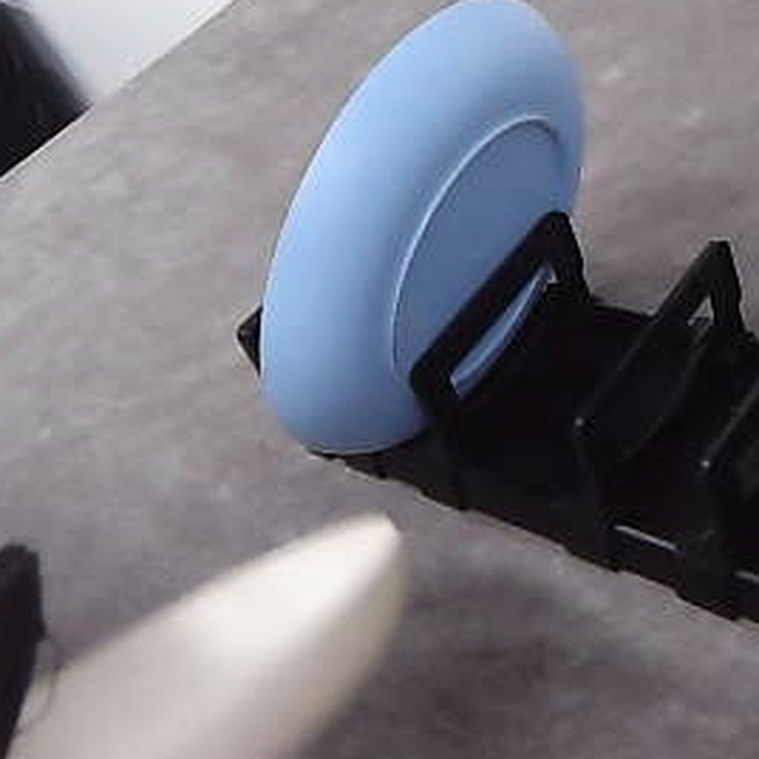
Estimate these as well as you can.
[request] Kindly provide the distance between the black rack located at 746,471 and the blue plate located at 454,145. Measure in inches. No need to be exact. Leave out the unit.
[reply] 6
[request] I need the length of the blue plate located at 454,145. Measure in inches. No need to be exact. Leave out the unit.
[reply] 7
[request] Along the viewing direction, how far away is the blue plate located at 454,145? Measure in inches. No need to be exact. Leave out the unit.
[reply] 18
